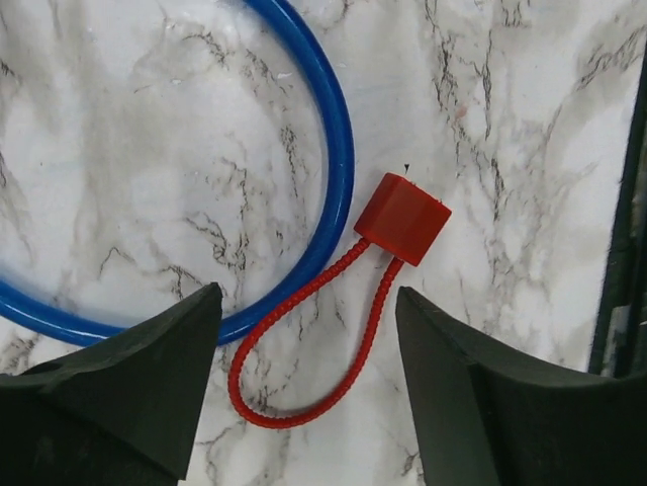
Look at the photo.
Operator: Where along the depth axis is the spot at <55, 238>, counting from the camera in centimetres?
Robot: 17.6
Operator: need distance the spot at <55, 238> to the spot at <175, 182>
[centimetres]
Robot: 6.0
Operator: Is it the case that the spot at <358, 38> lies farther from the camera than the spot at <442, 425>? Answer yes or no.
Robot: yes
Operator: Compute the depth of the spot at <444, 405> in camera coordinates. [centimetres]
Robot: 8.4
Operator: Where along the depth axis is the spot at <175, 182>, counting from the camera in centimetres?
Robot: 17.7
